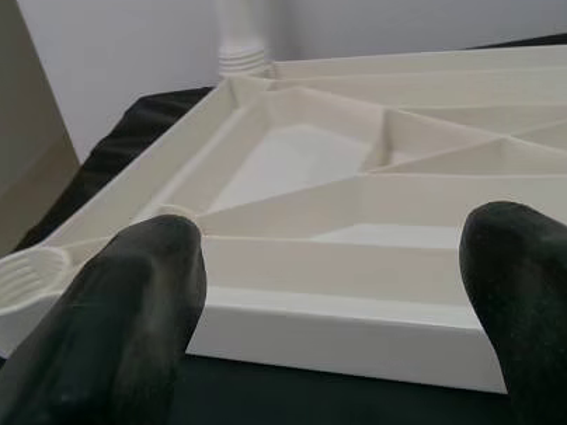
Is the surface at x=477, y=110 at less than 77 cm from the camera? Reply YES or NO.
YES
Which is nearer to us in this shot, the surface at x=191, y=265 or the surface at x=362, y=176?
The surface at x=191, y=265
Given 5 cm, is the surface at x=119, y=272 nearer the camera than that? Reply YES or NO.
NO
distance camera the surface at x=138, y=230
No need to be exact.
9 cm
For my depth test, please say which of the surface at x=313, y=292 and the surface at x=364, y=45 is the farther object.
The surface at x=364, y=45
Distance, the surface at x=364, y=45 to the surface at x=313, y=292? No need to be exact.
46 cm
